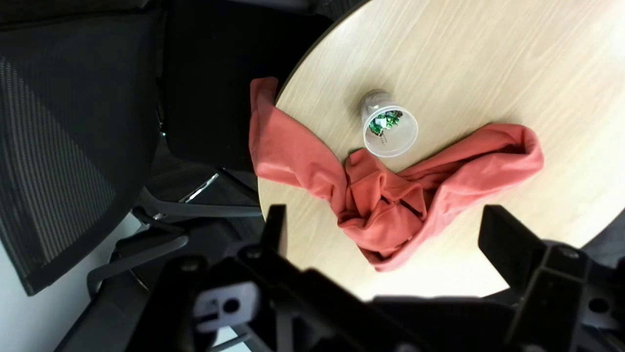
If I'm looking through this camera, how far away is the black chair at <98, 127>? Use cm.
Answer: The black chair at <98, 127> sits 65.9 cm from the camera.
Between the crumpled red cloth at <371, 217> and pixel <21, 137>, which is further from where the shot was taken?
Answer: Measured from the camera, the farther of pixel <21, 137> and the crumpled red cloth at <371, 217> is the crumpled red cloth at <371, 217>.
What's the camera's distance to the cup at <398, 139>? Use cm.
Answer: The camera's distance to the cup at <398, 139> comes out to 66.3 cm.
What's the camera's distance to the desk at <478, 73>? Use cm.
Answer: Measured from the camera, the desk at <478, 73> is 67.7 cm away.
